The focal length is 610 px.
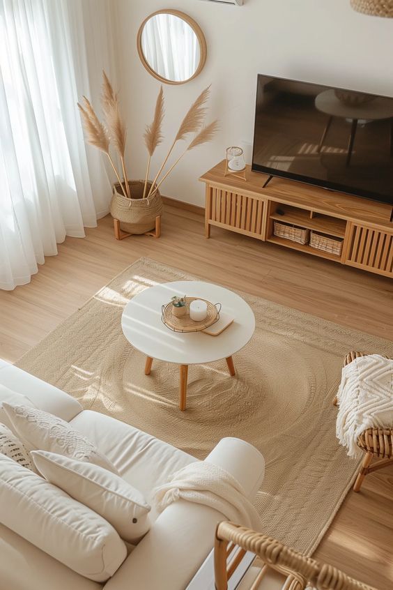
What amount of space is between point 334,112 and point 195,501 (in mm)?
2657

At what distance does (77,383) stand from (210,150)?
2146mm

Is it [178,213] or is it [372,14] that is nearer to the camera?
[372,14]

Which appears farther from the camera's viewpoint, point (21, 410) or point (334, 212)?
point (334, 212)

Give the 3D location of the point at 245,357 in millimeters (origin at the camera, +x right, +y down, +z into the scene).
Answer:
(284, 361, 3518)

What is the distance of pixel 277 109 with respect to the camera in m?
3.96

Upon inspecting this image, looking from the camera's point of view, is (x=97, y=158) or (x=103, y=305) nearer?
(x=103, y=305)

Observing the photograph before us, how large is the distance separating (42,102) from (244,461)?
2.79m

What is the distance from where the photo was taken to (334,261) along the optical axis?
169 inches

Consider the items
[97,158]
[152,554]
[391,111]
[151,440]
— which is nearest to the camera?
[152,554]

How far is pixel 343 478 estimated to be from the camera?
2.84 metres

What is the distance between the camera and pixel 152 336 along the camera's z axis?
3.05 m

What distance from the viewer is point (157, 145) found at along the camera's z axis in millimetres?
4598

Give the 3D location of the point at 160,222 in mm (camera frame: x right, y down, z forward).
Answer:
(-276, -561, 4680)

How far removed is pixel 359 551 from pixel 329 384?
0.99 m

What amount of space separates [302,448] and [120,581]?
1427 millimetres

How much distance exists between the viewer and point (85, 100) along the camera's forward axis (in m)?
4.04

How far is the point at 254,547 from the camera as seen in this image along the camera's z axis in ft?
4.83

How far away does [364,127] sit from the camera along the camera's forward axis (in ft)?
12.2

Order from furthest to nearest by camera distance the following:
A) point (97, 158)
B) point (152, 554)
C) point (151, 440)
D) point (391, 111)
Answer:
point (97, 158), point (391, 111), point (151, 440), point (152, 554)

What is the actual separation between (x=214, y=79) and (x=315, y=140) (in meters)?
0.90

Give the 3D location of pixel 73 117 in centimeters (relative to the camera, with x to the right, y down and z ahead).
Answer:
(-86, -125, 427)

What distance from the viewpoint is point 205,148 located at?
4602 mm
